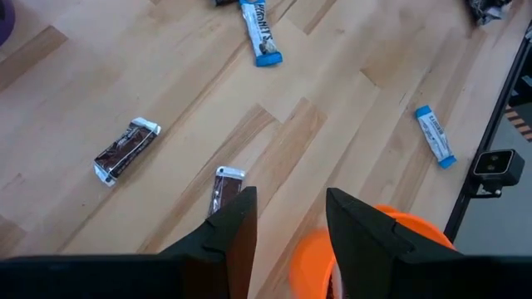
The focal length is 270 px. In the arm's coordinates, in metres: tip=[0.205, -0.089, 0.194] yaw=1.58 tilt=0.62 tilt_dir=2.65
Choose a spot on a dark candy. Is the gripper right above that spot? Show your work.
Dark candy: at (225, 189)
Going straight down, the gripper lands at: (219, 201)
Error right in the image ≈ 0.005 m
Error up in the image ≈ 0.013 m
Image right, in the arm's axes = (cos(yaw), sin(yaw)) = (cos(1.58), sin(1.58)) = (-0.009, 1.000)
Image up, in the arm's axes = (-sin(yaw), cos(yaw)) = (-1.000, -0.009)
Move = error right × image right + error up × image up = 0.005 × (-0.009, 1.000) + 0.013 × (-1.000, -0.009) = (-0.013, 0.005) m
Target = tip + move = (0.205, -0.089) + (-0.013, 0.005) = (0.192, -0.084) m
Distance to move = √((-0.013)² + 0.005²) = 0.014 m
Lined up (within 0.02 m)? 0.014 < 0.02, so yes
